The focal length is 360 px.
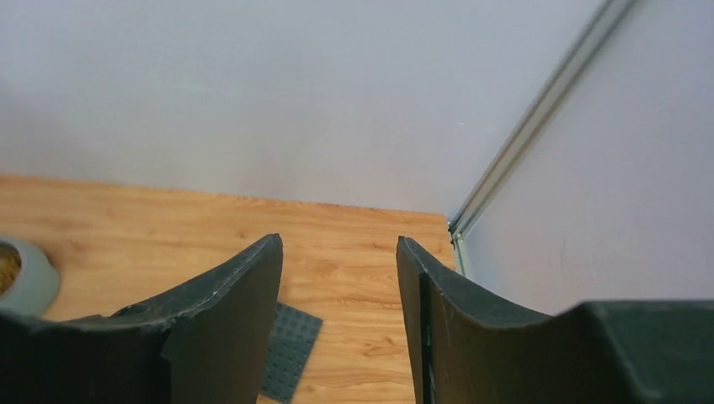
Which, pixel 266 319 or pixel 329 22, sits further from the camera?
pixel 329 22

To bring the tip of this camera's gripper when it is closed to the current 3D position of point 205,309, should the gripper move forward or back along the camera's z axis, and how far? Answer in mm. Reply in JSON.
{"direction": "back", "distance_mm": 74}

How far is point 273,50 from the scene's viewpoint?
1.534 feet

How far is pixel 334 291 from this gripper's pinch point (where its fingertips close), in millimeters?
483

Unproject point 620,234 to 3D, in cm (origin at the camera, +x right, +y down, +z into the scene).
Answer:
(29.8, 3.9, 40.0)

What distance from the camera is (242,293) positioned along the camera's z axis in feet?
0.317

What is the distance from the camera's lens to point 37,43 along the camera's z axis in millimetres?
454

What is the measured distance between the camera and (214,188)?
2.227ft

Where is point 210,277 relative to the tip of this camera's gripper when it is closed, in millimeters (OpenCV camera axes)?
(-33, 3, -51)

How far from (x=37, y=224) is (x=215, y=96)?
377mm

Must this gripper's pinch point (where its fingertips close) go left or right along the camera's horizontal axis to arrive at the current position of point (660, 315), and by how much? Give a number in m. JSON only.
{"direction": "right", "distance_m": 0.034}

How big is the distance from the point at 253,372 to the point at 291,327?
474mm

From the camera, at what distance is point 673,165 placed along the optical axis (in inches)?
13.79

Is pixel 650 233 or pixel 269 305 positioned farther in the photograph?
pixel 650 233

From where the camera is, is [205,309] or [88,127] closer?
[205,309]

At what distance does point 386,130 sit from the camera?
0.579 metres

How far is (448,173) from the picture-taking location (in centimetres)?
65.9

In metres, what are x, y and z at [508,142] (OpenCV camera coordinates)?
(0.255, -0.094, 0.593)

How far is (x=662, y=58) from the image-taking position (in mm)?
370

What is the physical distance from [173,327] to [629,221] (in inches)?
18.40

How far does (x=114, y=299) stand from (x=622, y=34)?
76.7cm

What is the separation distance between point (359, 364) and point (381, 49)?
0.453 m

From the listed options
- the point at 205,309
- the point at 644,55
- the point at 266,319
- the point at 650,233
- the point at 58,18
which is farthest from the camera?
the point at 58,18

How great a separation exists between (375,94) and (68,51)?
16.06 inches

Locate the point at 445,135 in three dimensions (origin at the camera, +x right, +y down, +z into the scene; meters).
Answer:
(0.150, -0.105, 0.588)

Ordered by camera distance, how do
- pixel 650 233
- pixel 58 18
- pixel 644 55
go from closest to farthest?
pixel 650 233 < pixel 644 55 < pixel 58 18

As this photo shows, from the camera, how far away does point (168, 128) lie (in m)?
0.564
